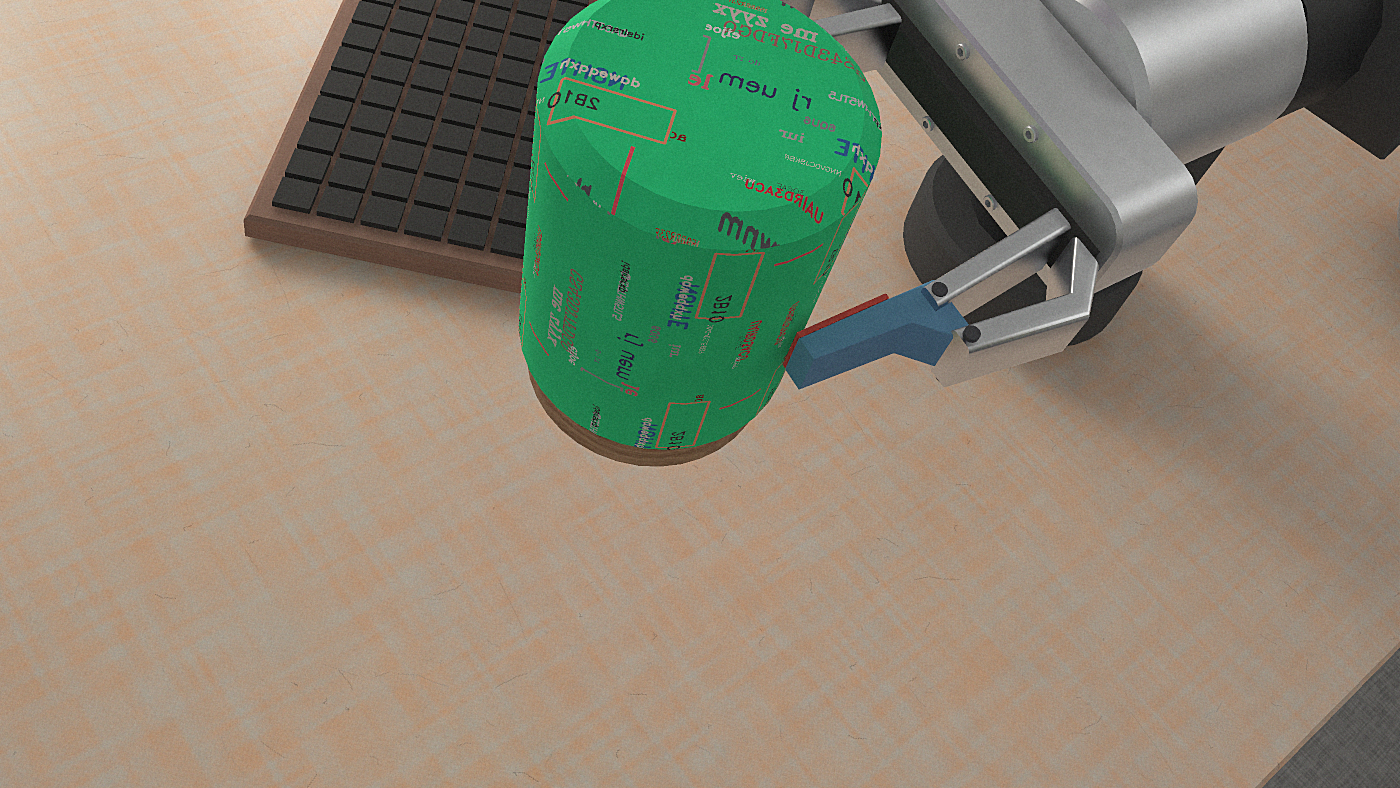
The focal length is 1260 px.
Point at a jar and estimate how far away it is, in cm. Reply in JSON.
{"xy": [684, 215], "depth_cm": 27.2}
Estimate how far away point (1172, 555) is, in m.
0.553
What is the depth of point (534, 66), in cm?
63.8
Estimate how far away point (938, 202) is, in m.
0.609
